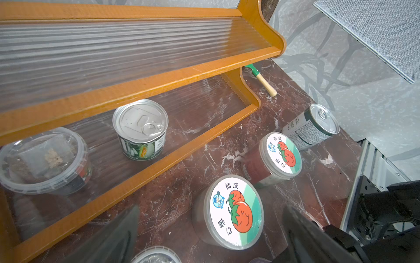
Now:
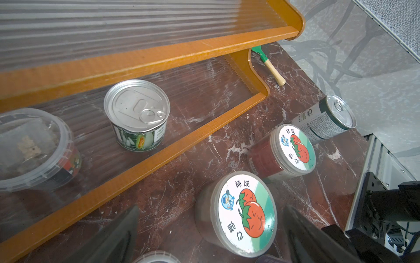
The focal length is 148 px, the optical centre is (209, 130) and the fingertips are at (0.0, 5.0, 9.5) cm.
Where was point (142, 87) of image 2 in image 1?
[144, 105]
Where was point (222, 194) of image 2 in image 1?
[213, 194]
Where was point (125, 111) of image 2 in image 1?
[130, 125]
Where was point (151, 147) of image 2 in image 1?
[152, 156]
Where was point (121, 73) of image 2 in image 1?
[128, 98]
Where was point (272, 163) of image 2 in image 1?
[262, 168]
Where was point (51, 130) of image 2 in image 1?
[70, 143]
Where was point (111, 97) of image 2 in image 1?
[118, 114]
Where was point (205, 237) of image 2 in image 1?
[202, 238]
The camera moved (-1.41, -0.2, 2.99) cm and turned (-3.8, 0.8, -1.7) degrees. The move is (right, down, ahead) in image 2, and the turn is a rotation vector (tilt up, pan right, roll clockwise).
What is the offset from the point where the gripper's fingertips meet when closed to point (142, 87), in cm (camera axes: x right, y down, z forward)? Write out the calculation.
Match in image 1: (144, 105)
Lens distortion: small
Without the rotation = (144, 105) rotated by (3.8, -0.8, 1.7) degrees = (142, 93)
Shift in y = 93 - 87 = 6 px, too small to triangulate
Depth ~ 19.9 cm
Right of the camera ~ -9.0 cm
Down from the camera ~ -5.5 cm
Offset = (right, down, depth) - fingertips = (-9.0, -5.5, 19.9) - (0.0, 5.0, 9.5) = (-9.0, -10.5, 10.4) cm
If I closed now, would that point be between the fingertips? no
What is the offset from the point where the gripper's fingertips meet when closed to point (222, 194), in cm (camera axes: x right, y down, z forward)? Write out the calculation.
Match in image 1: (213, 194)
Lens distortion: small
Without the rotation = (213, 194) rotated by (3.8, -0.8, 1.7) degrees = (209, 183)
Shift in x = 209 - 222 = -13 px
Pixels from centre = 209 - 209 = 0 px
Depth = (focal length * move right - pixels from centre * move ahead) / shift = (148 * (-1.41) - 0 * 2.99) / (-13) = (-208.68 - 0) / (-13) = -208.68 / (-13) = 16.1 cm
Right of the camera ~ 1.5 cm
Down from the camera ~ 6.5 cm
Offset = (right, down, depth) - fingertips = (1.5, 6.5, 16.1) - (0.0, 5.0, 9.5) = (1.5, 1.5, 6.6) cm
If I closed now, would that point be between the fingertips? no
